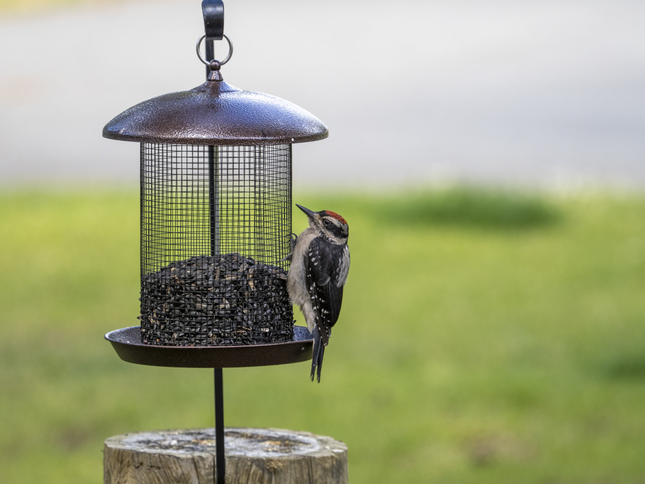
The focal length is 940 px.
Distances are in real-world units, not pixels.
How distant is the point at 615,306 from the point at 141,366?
18.8 ft

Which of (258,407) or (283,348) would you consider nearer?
(283,348)

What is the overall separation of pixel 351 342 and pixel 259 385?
5.07 ft

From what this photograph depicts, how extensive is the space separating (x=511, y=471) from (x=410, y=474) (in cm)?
85

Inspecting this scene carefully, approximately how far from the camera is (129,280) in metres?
12.2

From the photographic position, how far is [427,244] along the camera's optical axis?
13695 millimetres

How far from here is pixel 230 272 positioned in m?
5.18

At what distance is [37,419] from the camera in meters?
8.58

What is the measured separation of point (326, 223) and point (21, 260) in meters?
8.20

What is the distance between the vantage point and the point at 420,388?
927cm

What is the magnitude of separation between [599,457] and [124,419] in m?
4.20

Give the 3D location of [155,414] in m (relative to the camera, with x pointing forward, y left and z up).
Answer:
(8.68, 1.55, -1.59)

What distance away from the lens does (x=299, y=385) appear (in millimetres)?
9500

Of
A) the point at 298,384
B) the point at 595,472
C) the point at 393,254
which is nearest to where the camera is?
the point at 595,472

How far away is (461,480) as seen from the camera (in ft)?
24.8

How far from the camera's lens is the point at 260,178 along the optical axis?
17.9 feet

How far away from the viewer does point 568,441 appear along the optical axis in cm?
816

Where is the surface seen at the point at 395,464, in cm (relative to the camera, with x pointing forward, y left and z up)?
(779, -60, -184)

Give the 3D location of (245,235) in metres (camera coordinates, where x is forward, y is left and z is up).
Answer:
(5.65, 0.47, 0.04)

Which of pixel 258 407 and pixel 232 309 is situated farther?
pixel 258 407

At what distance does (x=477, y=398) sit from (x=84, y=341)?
4416 mm

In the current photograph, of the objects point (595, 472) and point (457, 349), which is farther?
point (457, 349)

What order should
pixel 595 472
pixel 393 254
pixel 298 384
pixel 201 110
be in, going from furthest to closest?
pixel 393 254 → pixel 298 384 → pixel 595 472 → pixel 201 110
